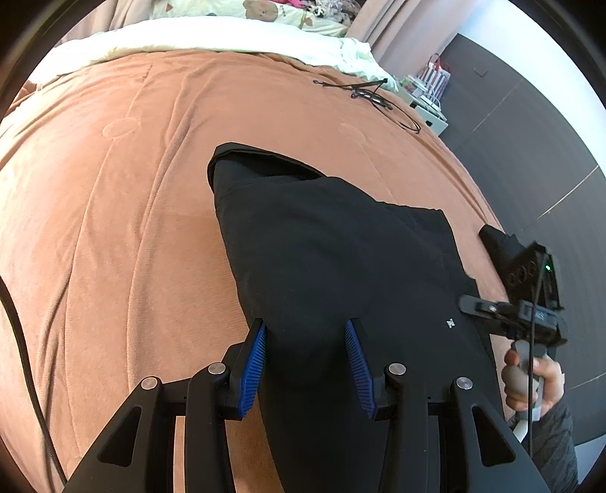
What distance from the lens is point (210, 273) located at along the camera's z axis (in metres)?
0.189

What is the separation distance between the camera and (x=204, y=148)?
9.72 inches

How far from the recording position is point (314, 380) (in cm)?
11.2

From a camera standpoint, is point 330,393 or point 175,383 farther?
point 330,393

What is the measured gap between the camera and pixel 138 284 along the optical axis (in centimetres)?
16.0

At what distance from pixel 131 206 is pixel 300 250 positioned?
0.193 m

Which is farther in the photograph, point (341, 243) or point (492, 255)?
point (492, 255)

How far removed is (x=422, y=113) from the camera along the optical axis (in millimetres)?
1001

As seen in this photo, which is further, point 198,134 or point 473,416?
point 198,134

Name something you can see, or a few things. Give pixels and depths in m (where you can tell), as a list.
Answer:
- thin black cable (370,97)
- cream duvet (211,36)
- tiny white logo (451,323)
- dark grey panelled wall (530,152)
- rust-orange quilted bedspread (125,235): 0.174 m
- black garment (341,273): 0.143 m

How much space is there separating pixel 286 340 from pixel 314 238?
0.064 meters

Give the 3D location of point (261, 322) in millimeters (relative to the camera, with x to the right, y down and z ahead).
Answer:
(-21, 30, 110)

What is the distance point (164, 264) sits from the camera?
177 mm

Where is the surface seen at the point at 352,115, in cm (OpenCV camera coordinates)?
(10.0, -30.1, 40.5)

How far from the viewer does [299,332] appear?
111 mm

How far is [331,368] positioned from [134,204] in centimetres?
23.6

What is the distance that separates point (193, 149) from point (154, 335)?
0.716 ft

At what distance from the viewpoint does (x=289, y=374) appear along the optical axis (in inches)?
4.30
